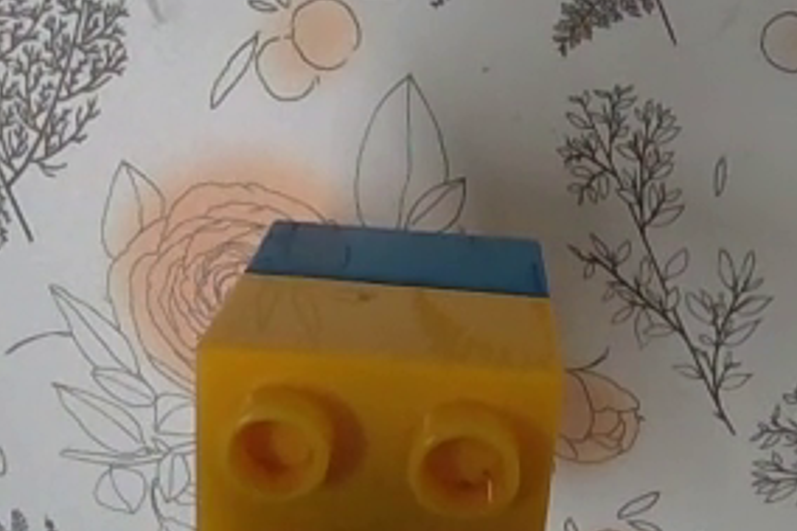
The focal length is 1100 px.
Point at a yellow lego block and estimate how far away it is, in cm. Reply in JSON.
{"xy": [374, 417], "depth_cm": 9.4}
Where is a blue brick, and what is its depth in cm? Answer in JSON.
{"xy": [467, 262], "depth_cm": 11.9}
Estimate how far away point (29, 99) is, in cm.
16.8
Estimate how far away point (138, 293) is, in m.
0.18
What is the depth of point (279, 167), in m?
0.17
